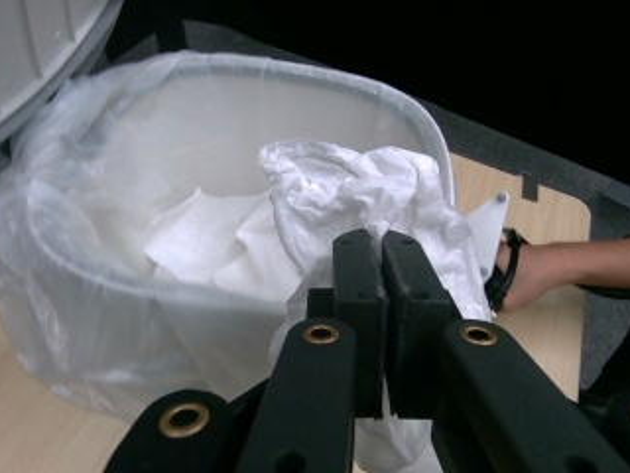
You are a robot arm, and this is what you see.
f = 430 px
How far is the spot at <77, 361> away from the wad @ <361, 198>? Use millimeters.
146
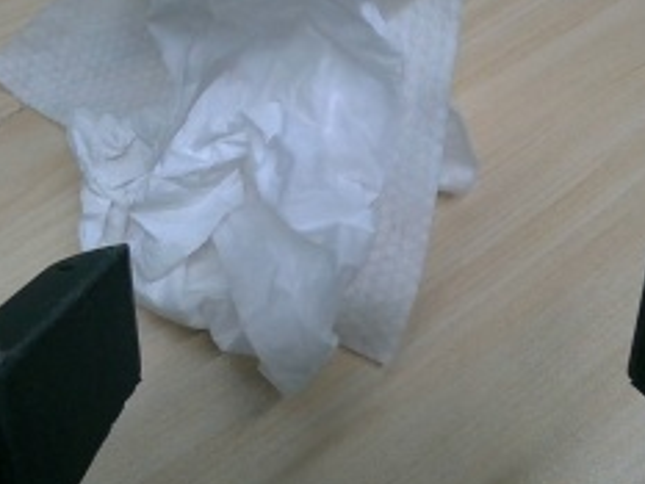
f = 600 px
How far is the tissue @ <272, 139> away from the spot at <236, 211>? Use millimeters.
18
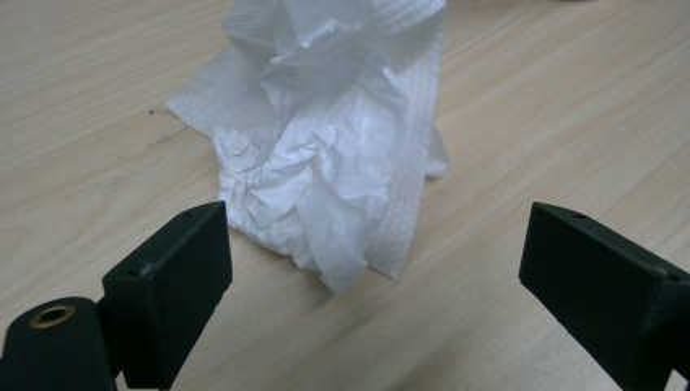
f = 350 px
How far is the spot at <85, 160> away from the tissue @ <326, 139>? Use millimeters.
132
